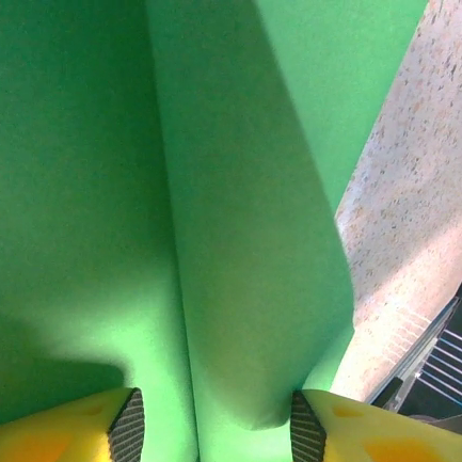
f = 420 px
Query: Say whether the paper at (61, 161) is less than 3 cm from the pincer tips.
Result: no
